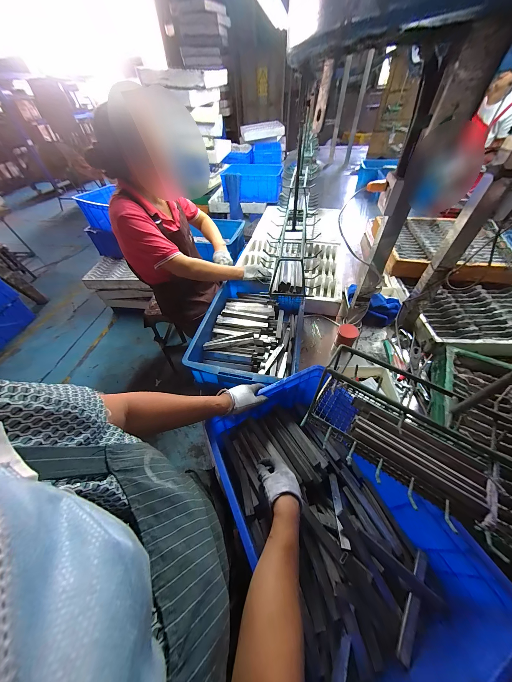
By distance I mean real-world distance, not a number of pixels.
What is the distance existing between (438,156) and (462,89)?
206.5 centimetres

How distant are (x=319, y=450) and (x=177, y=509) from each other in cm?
41.1

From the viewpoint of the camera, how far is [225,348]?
80.1 centimetres

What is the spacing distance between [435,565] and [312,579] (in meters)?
0.267

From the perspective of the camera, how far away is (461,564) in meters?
0.401

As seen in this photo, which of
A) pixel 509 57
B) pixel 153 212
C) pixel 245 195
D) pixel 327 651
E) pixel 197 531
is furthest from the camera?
pixel 245 195

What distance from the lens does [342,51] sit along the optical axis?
8.30 inches

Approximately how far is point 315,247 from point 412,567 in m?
1.332

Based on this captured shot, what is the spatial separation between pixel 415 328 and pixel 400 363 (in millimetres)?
171

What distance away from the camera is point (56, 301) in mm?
1967

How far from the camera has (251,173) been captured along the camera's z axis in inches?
75.82

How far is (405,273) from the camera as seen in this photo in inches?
40.87

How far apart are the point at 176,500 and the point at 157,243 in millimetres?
784

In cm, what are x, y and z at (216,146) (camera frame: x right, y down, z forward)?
(-35.1, -171.9, 197.1)

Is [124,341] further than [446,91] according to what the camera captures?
Yes

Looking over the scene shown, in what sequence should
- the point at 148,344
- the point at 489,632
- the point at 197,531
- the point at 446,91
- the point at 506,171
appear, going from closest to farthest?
the point at 446,91 → the point at 197,531 → the point at 489,632 → the point at 506,171 → the point at 148,344

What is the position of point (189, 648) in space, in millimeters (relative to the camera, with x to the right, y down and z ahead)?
(-53, 243, 176)

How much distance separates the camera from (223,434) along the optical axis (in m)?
0.608

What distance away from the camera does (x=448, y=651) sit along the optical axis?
0.350 m

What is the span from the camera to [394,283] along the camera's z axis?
106.9 centimetres

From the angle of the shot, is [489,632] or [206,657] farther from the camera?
[489,632]

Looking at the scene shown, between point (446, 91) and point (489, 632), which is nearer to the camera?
point (446, 91)

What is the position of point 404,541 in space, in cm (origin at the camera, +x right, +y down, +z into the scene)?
(33.3, 44.8, 49.9)
